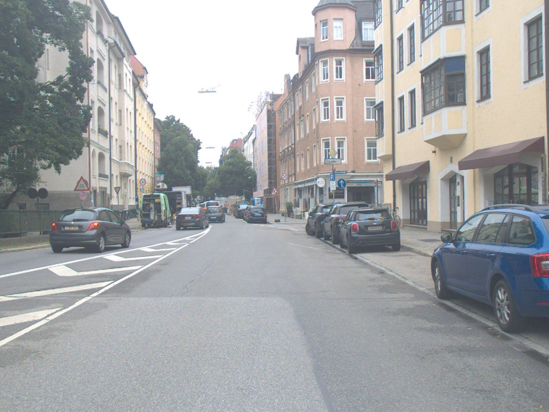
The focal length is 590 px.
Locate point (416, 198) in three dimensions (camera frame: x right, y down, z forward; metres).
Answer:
(7.63, -0.37, 32.06)

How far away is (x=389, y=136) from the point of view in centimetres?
3431

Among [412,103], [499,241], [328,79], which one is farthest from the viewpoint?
[328,79]

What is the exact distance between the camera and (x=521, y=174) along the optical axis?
68.1ft

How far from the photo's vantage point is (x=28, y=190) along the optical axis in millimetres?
36092

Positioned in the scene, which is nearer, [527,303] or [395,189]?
[527,303]

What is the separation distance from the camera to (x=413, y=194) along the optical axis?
3281cm

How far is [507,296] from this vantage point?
23.8 ft

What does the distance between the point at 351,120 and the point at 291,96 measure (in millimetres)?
20422

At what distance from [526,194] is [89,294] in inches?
615

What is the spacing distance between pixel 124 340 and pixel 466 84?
2043cm

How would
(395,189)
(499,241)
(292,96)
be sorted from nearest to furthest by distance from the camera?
(499,241)
(395,189)
(292,96)

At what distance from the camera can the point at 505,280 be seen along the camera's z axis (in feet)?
24.3

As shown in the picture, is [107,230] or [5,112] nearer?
[107,230]

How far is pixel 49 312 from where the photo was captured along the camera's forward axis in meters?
8.69

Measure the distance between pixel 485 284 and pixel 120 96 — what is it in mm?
58545

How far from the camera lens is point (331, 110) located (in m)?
51.4

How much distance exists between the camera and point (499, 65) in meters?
21.4

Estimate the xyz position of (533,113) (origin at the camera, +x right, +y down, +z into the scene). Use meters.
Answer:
(8.32, -2.84, 19.08)

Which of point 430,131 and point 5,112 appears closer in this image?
point 430,131

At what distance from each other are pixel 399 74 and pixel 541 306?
28.0 m

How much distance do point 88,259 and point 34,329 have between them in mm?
10367

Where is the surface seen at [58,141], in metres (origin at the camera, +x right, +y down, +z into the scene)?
(-11.11, -3.18, 30.52)
